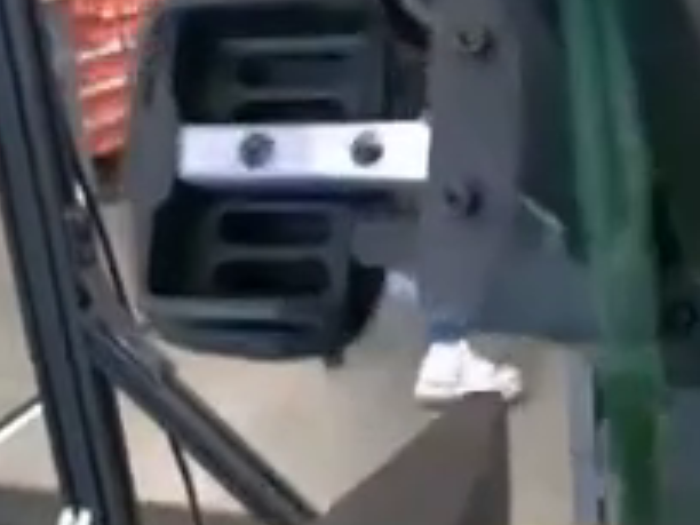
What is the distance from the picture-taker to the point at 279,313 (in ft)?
0.609

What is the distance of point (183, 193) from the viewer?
0.625 feet

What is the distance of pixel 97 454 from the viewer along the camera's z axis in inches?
27.45

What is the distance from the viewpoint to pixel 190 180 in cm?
18.8

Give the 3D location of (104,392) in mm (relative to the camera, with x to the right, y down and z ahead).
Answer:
(-142, 77, 689)

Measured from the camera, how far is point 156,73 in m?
0.192

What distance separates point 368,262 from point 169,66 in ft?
0.152

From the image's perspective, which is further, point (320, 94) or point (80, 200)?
point (80, 200)

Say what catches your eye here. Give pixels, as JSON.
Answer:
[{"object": "stems", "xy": [591, 166]}]

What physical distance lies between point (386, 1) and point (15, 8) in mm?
485

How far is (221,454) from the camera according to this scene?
2.178 ft

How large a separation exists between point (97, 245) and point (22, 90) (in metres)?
0.098

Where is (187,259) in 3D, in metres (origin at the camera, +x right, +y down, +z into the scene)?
(-0.027, -0.001, 0.194)

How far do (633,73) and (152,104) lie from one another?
0.361ft

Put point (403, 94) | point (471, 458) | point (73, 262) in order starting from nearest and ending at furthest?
point (471, 458)
point (403, 94)
point (73, 262)

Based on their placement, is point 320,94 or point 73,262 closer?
point 320,94

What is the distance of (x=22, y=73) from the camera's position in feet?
2.087

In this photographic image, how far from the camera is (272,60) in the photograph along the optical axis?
0.196 metres
